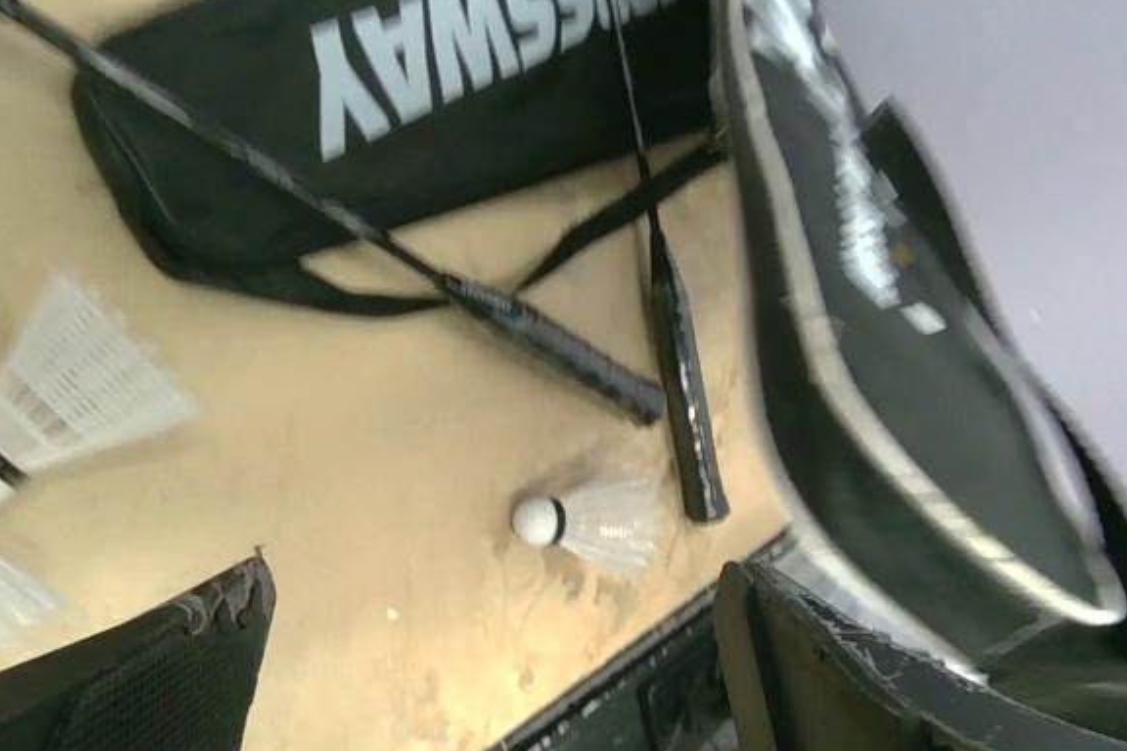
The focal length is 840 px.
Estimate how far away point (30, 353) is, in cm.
27.0
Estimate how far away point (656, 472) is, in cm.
57.5
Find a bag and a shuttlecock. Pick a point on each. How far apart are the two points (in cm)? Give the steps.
Bag: pixel (413, 77), depth ≈ 40.8 cm
Shuttlecock: pixel (79, 397), depth ≈ 29.8 cm
Offset in the image plane ≈ 19.0 cm
Depth offset = 40.8 - 29.8 = 11.0 cm
Distance = √(offset in the image plane² + depth offset²) = √(19.0² + 11.0²) = 22.0 cm
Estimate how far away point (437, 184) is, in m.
0.422
